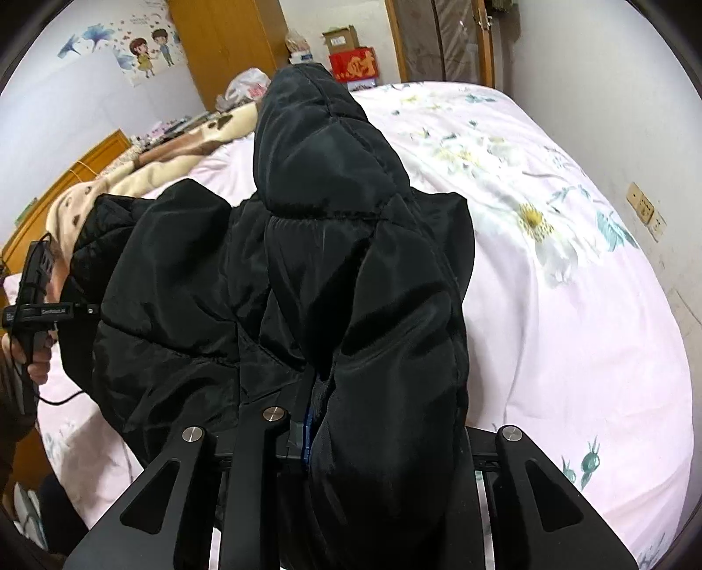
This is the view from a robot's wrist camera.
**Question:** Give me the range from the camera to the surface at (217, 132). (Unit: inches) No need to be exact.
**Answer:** About 32 inches

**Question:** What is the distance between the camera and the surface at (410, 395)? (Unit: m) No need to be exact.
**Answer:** About 0.07 metres

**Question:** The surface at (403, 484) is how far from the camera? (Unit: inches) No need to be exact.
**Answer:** About 2 inches

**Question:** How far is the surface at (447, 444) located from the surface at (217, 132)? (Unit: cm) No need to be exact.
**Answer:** About 113 centimetres

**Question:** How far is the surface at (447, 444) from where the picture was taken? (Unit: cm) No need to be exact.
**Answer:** About 6 centimetres

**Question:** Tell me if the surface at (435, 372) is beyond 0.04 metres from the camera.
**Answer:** Yes

